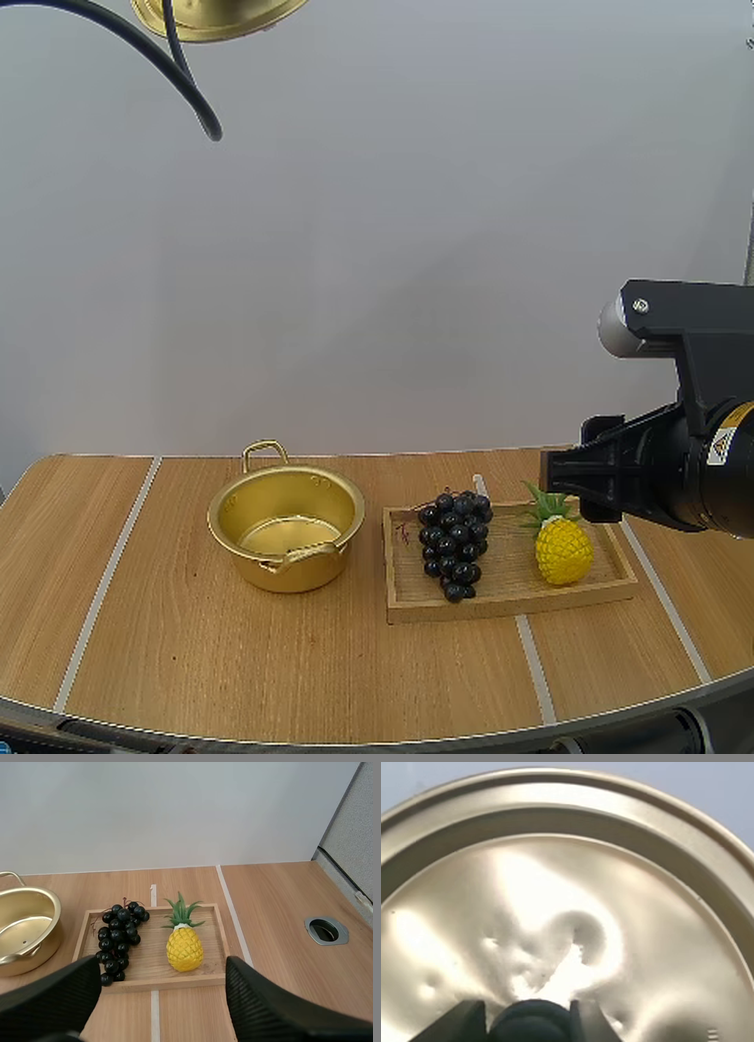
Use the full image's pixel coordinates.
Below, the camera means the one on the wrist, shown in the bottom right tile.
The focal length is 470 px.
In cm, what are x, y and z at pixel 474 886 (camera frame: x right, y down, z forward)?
(-3.1, -0.5, 15.8)

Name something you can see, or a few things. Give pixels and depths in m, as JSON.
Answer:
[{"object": "gold lid", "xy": [547, 906], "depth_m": 0.153}]

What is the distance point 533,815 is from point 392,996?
2.96 inches

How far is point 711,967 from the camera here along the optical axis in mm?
150

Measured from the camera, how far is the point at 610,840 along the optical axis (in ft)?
0.515

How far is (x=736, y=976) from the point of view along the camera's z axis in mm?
150

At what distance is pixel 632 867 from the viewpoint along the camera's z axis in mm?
157

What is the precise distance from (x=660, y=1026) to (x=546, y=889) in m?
0.057

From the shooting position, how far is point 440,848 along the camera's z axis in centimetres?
15.9

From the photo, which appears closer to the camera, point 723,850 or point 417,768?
point 723,850

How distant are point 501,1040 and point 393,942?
2.49 inches

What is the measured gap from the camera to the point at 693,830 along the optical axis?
0.492 feet

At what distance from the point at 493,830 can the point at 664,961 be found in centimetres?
7.2

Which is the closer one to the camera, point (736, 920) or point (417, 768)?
point (736, 920)

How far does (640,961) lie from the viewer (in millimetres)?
151

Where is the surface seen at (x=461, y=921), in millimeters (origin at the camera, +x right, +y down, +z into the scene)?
(-35, 6, 156)

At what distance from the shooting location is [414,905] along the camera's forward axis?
0.520ft
